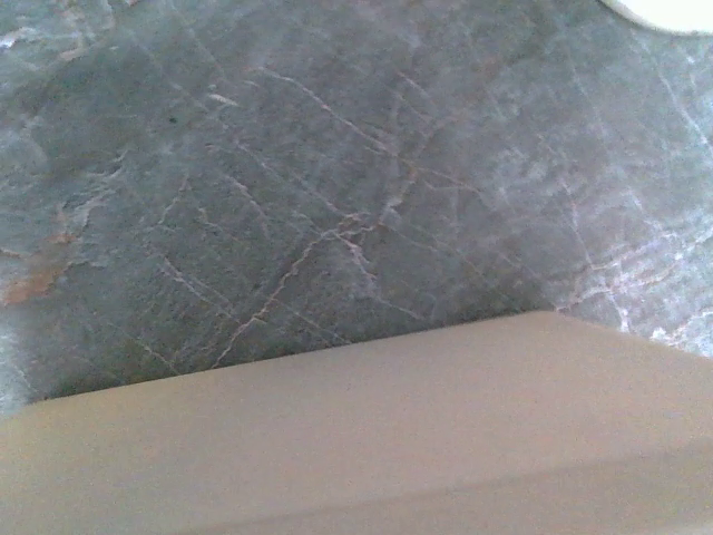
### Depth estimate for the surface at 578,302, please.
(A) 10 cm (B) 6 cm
A

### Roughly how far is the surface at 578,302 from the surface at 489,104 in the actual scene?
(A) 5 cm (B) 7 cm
A

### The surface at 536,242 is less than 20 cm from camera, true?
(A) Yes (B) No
A

